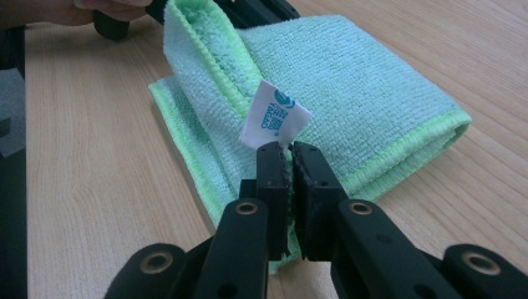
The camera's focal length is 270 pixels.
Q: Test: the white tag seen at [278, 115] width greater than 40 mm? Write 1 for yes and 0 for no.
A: 0
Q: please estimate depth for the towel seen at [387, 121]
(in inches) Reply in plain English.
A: The z-distance from the camera to the towel seen at [387, 121] is 4.2 in.
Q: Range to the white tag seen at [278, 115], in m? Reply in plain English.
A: Looking through the camera, the white tag seen at [278, 115] is about 0.089 m away.
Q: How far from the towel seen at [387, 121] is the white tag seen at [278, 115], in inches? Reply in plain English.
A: As the crow flies, the white tag seen at [278, 115] to the towel seen at [387, 121] is 1.9 in.
